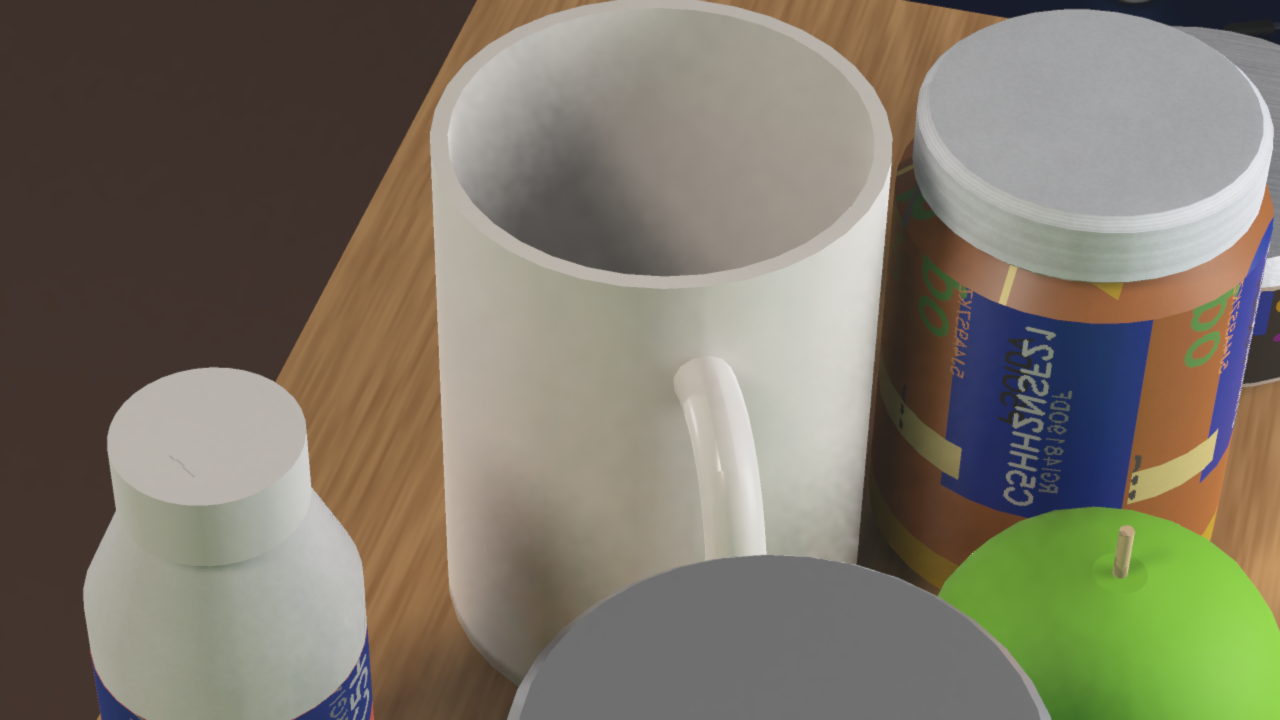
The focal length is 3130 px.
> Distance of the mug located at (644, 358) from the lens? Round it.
51cm
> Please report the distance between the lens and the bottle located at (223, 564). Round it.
47cm
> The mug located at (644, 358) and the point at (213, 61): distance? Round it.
217cm
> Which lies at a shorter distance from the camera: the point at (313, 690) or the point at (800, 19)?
the point at (313, 690)
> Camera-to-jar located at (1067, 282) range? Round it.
53cm
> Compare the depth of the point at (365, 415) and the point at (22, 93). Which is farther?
the point at (22, 93)
